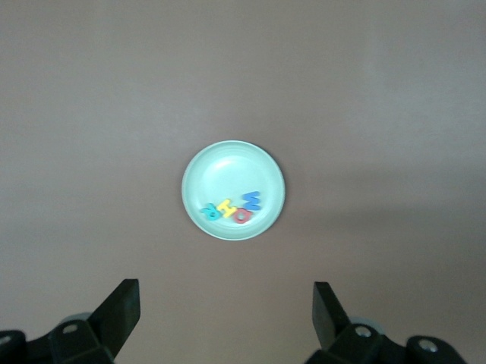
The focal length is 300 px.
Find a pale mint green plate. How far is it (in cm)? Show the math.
Location: (230, 170)
Endpoints: (181, 190), (284, 190)
Span in the image = 284 - 181 = 103 px
Real span ≈ 20.2 cm
Depth = focal length * real span / span in the image = 300 * 20.2 / 103 = 58.8 cm
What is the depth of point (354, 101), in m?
0.573
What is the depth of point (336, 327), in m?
0.115
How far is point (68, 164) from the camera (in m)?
0.610
